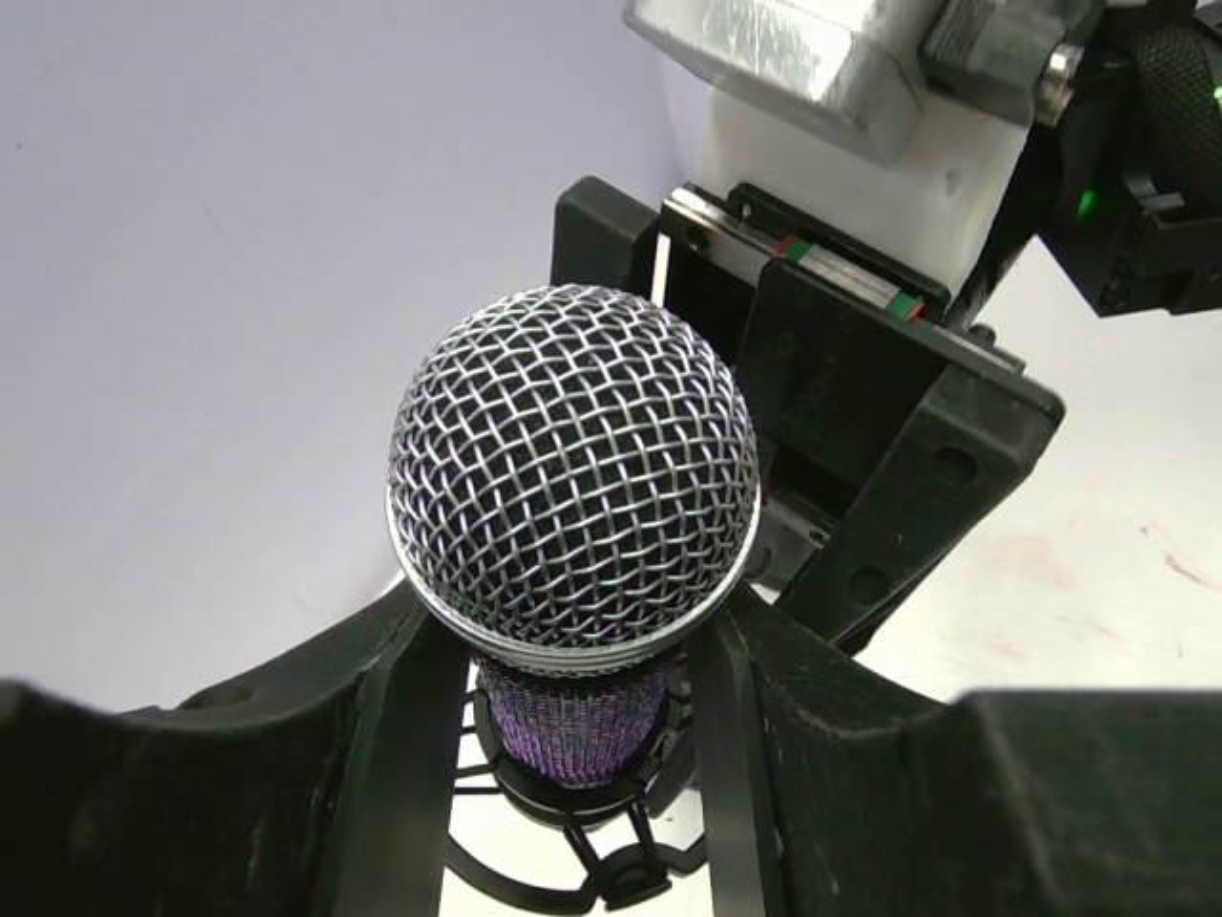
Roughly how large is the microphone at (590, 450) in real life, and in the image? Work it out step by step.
Physical size ≈ 5.4 cm
Endpoints: (476, 653), (669, 312)
Size in the image = sqrt((669 - 476)^2 + (653 - 312)^2) = 392 px
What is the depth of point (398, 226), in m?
0.565
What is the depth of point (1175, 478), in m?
0.556
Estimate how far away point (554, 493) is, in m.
0.092
